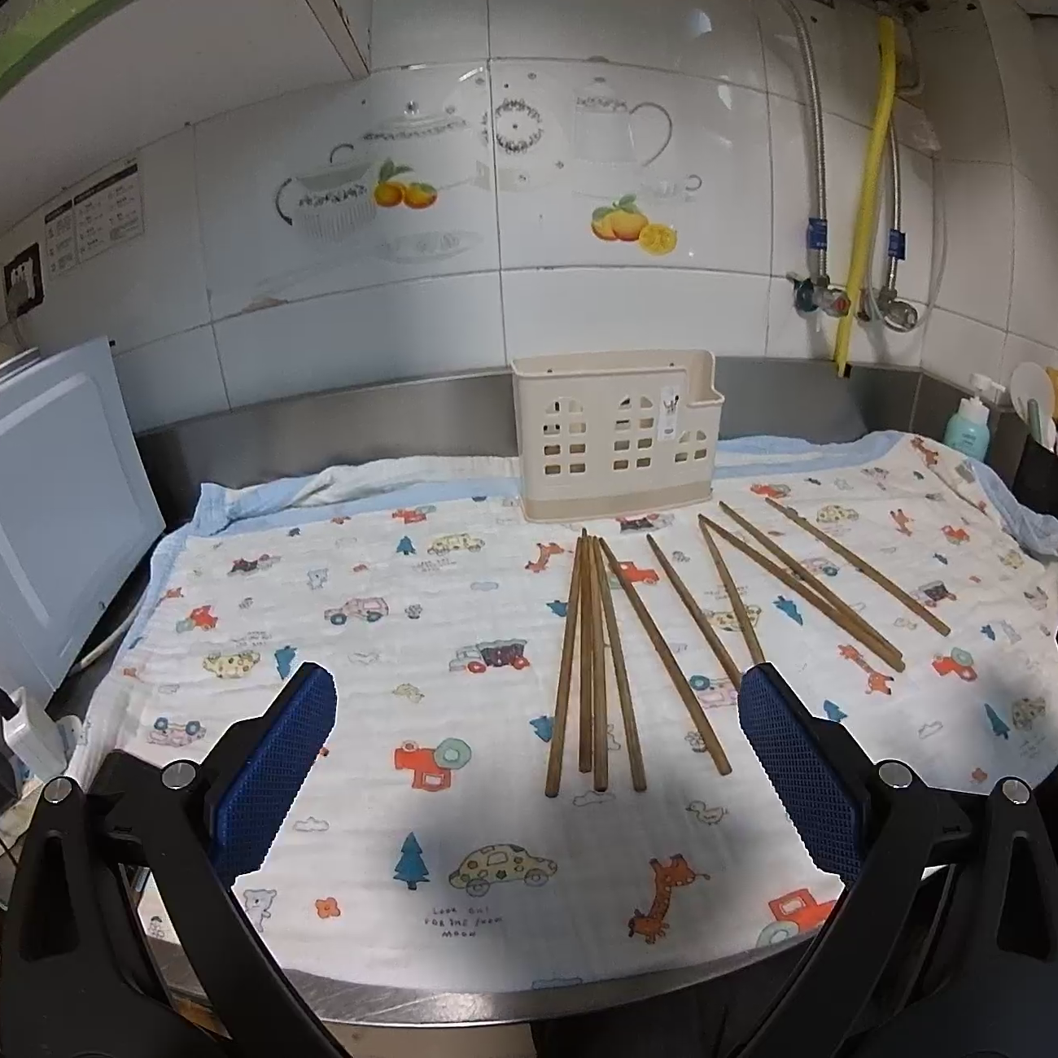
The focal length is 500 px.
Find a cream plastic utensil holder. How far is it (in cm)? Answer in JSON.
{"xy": [614, 431], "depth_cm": 42.7}
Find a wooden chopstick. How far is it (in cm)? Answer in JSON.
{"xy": [637, 604], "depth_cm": 36.0}
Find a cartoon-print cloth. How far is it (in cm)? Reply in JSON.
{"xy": [425, 861], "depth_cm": 20.4}
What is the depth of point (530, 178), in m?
0.431
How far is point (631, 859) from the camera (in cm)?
20.3
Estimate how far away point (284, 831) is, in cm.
21.0
